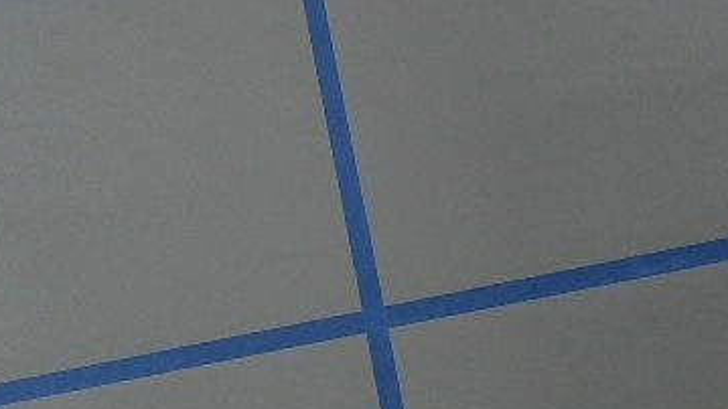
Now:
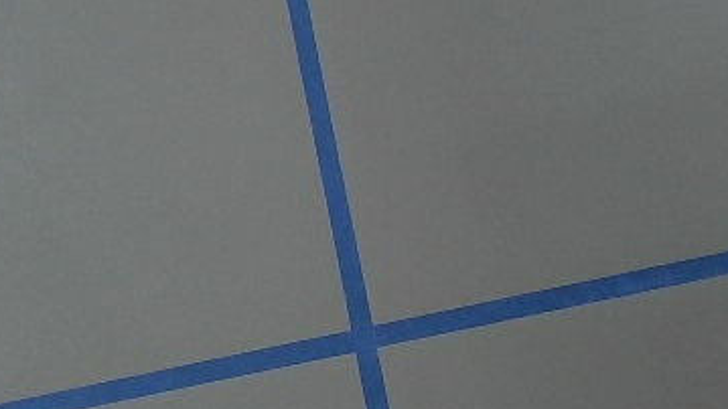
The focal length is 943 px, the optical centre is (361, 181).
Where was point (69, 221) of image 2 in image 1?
[78, 199]
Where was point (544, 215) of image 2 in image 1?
[557, 197]
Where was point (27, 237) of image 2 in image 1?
[35, 215]
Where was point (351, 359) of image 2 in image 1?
[362, 339]
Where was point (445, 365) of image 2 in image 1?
[456, 347]
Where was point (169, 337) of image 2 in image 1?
[178, 316]
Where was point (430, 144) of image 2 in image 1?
[443, 124]
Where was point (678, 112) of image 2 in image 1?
[694, 94]
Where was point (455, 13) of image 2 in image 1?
out of view
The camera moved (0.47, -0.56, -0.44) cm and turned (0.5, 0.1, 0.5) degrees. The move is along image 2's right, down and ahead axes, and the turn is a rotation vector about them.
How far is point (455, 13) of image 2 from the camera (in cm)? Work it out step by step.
Same point in image 1: out of view, so can't triangulate
Depth: about 45.8 cm
